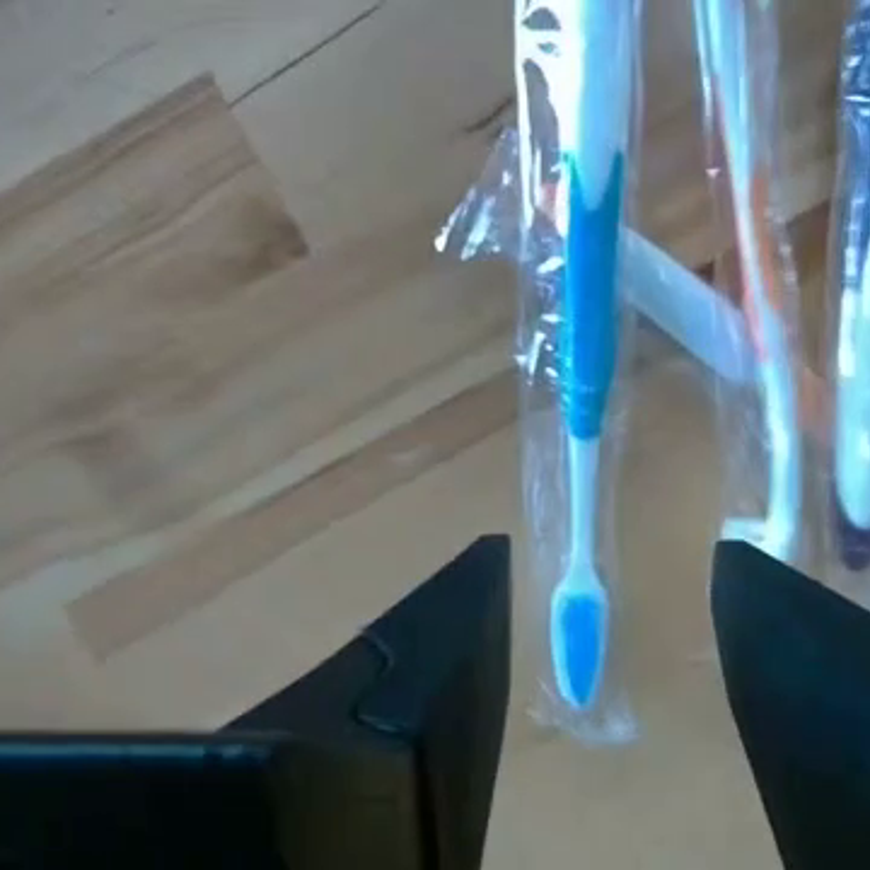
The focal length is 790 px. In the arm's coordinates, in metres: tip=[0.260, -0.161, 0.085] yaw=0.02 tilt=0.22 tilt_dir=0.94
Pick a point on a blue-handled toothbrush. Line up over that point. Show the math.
Blue-handled toothbrush: at (586, 363)
Spot straight below the gripper: (536, 468)
Offset right in the picture ≈ 0.009 m
Offset up in the picture ≈ 0.025 m
Picture right, in the arm's axes = (cos(yaw), sin(yaw)) = (cos(0.02), sin(0.02)) = (1.000, 0.020)
Picture up, in the arm's axes = (-sin(yaw), cos(yaw)) = (-0.020, 1.000)
Move = offset right × picture right + offset up × picture up = 0.009 × (1.000, 0.020) + 0.025 × (-0.020, 1.000) = (0.008, 0.025) m
New position = tip + move = (0.260, -0.161) + (0.008, 0.025) = (0.268, -0.136) m
Distance to move = √(0.008² + 0.025²) = 0.026 m
Lined up already (within 0.02 m)? 0.026 ≥ 0.02, so no
